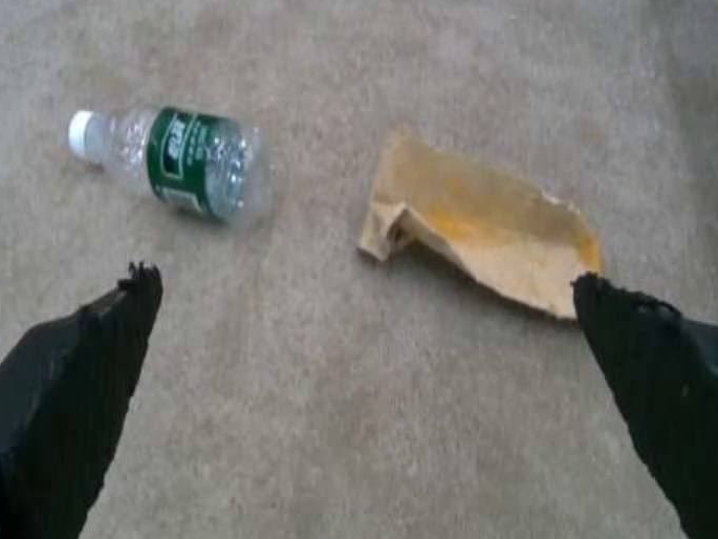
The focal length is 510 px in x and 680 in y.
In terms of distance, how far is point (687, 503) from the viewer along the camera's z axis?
0.301 ft

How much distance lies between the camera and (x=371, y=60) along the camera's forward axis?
21.75 inches

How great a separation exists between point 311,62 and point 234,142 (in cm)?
20.3

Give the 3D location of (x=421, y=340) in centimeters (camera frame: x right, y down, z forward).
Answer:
(4.5, 3.9, 37.2)

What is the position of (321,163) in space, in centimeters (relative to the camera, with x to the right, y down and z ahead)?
(-3.5, -7.2, 46.3)

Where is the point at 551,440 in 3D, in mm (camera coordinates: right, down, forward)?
(125, 84, 338)

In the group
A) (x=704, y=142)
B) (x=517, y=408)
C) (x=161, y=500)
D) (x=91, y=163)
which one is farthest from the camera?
(x=704, y=142)

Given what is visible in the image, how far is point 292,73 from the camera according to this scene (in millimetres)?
532

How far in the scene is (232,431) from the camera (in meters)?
0.325

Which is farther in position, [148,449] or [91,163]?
[91,163]

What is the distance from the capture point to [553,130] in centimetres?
50.9

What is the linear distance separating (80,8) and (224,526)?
503mm

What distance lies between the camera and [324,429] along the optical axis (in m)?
0.331

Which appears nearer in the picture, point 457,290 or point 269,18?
point 457,290

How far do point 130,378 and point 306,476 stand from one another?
0.223 m

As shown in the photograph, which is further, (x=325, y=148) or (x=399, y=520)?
(x=325, y=148)

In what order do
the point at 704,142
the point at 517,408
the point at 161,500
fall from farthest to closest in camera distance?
the point at 704,142 > the point at 517,408 > the point at 161,500

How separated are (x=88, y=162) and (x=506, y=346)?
36.2cm

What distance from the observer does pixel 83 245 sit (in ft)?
1.296

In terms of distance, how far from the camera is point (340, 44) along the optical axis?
0.566 m

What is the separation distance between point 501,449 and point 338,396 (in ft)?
0.358

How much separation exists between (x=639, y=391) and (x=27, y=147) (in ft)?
1.663

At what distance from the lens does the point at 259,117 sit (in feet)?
1.609
